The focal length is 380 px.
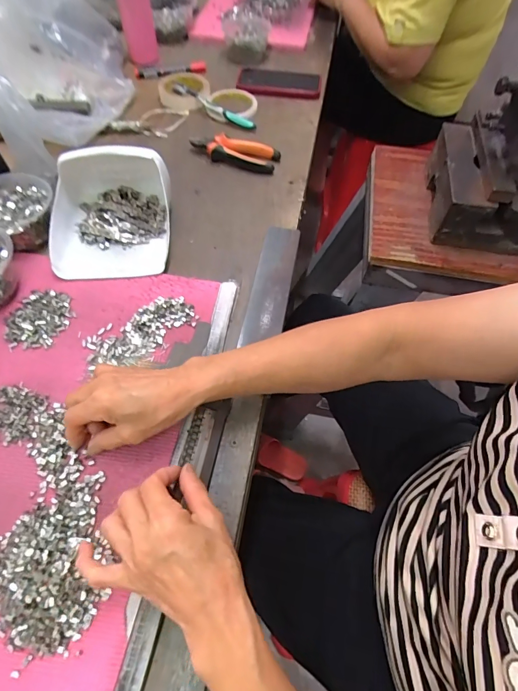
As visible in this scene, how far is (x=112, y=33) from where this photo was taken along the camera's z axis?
0.747m

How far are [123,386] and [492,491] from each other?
0.309 m

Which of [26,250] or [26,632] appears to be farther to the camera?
[26,250]

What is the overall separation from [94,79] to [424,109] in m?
0.848

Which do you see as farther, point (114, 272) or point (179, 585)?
point (114, 272)

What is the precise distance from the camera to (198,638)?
0.856 feet

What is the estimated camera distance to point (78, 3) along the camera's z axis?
0.677 metres

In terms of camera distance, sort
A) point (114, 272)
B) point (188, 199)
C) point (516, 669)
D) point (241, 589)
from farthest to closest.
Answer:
point (188, 199), point (114, 272), point (241, 589), point (516, 669)

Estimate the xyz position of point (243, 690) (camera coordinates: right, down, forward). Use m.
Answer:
(-0.010, 0.227, 0.247)

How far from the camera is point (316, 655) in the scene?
0.459 metres

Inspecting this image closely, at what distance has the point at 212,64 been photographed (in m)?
0.827

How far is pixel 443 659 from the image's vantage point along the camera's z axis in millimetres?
333

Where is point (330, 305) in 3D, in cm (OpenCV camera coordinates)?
(12.8, -7.3, 67.6)

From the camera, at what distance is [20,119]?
511mm

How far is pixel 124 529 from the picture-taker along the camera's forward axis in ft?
0.970

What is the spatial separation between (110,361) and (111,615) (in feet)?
0.784

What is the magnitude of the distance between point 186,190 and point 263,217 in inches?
4.95

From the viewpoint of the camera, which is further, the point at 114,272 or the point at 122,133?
the point at 122,133

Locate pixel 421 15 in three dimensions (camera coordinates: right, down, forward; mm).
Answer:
(344, -700, 797)

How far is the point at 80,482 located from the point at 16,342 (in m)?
0.188

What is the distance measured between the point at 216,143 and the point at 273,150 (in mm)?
95

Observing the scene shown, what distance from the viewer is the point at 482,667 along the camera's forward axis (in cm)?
24.2

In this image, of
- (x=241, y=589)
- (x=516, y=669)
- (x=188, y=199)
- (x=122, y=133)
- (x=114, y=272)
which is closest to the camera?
(x=516, y=669)
